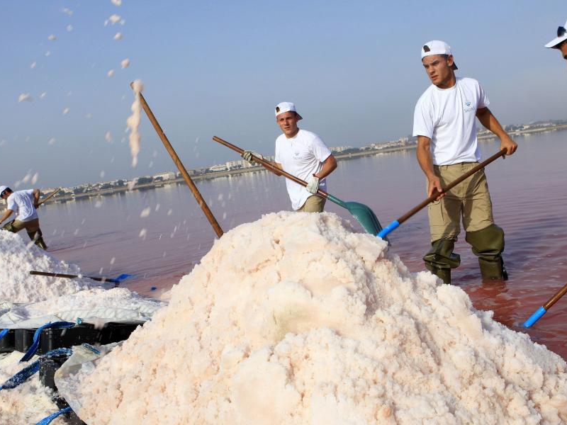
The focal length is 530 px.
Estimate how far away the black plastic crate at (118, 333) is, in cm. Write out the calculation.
Edge pixels: (97, 342), (140, 324)
True span ~ 27.6 cm
Span in pixels = sqrt((140 - 97)**2 + (342 - 324)**2) = 47 px
Depth = focal length * true span / span in pixels = 530 * 27.6 / 47 = 311.2 cm
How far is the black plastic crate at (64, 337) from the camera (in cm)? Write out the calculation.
Edge pixels: (39, 342), (101, 331)
True span ~ 35.9 cm
Span in pixels = sqrt((101 - 39)**2 + (342 - 331)**2) = 63 px
Depth = focal length * true span / span in pixels = 530 * 35.9 / 63 = 302.0 cm
